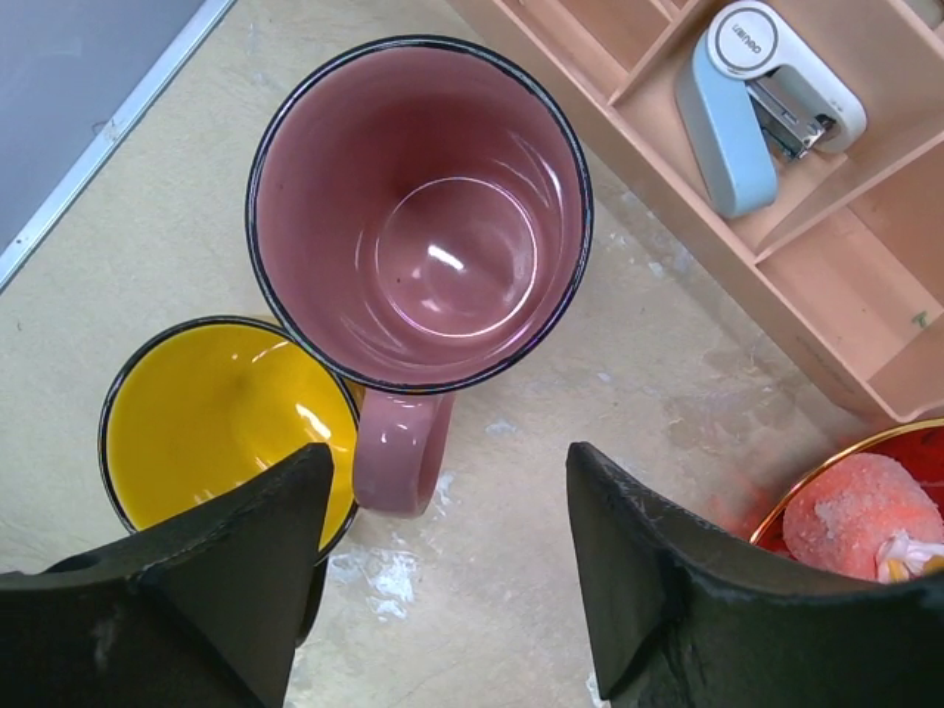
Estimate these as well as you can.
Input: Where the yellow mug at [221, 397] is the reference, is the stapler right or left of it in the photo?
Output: Right
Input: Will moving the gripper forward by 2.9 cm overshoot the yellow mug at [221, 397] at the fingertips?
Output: No
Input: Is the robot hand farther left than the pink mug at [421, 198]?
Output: No
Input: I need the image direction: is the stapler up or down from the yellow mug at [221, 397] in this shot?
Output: Up
